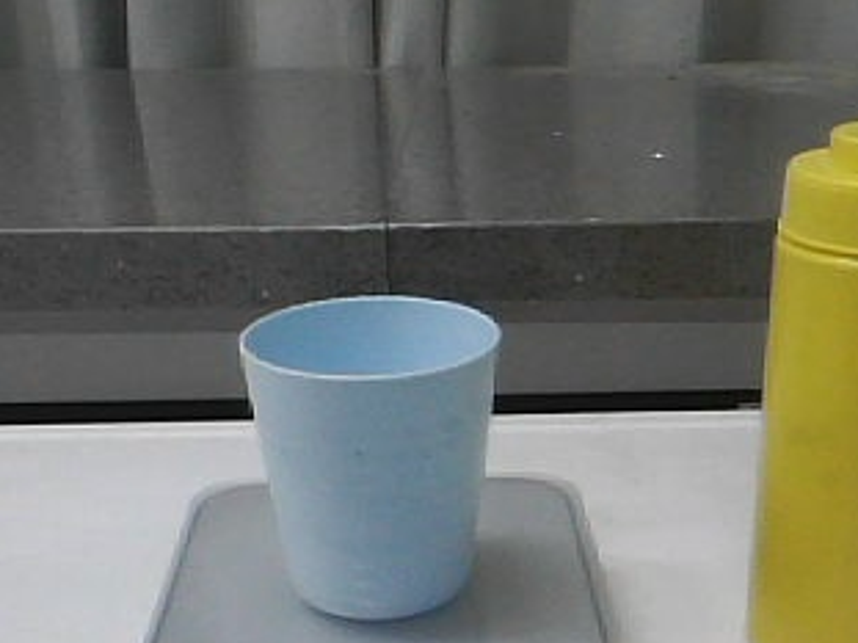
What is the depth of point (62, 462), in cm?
62.3
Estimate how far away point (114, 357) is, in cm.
66.2
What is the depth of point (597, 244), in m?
0.629
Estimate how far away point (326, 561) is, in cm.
39.7
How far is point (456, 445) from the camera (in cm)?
38.4
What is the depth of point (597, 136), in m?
1.288
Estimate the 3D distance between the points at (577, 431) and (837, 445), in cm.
25.4
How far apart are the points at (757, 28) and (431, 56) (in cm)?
30.9
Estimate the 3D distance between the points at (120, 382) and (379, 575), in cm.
32.2
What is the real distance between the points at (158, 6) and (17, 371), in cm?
64.5
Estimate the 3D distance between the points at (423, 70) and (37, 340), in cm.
64.5
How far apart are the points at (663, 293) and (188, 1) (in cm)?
73.7
